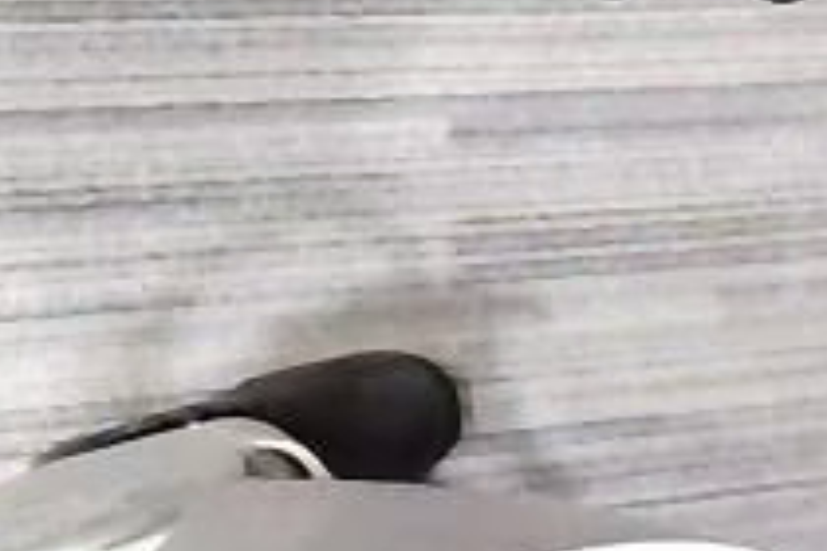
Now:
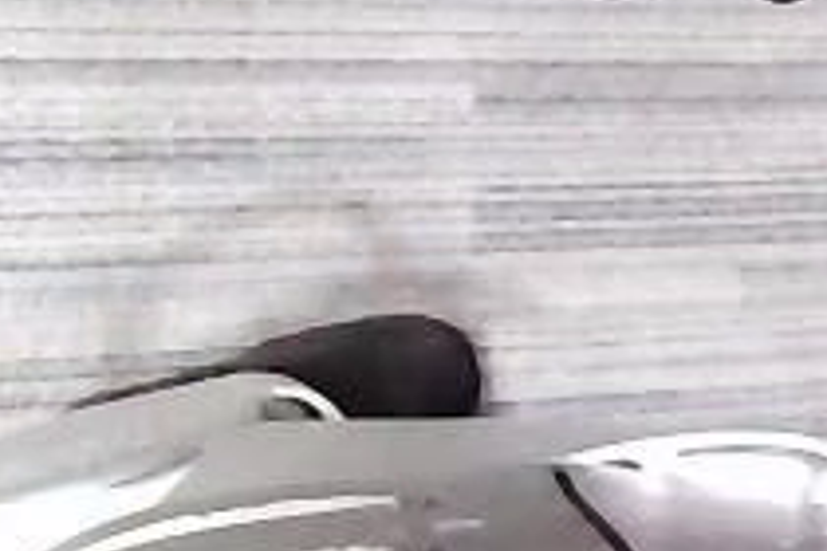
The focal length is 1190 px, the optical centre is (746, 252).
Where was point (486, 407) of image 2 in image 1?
[462, 448]
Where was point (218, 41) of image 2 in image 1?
[190, 85]
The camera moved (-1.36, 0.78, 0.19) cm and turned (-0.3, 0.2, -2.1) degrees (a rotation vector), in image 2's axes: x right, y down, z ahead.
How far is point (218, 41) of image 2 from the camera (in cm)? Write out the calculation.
Match in image 1: (190, 85)
Lens distortion: small
Corrected for the turn = (190, 85) rotated by (0.3, -0.2, 2.1) degrees = (191, 58)
Disparity in x = 191 − 218 = -27 px
Pixels from centre = 191 − 746 = -555 px
Depth = (focal length × move right − pixels from centre × move ahead) / disparity = (1190 × (-1.36) − (-555) × 0.19) / (-27) = (-1618.4 − (-105.45)) / (-27) = -1512.95 / (-27) = 56.0 cm
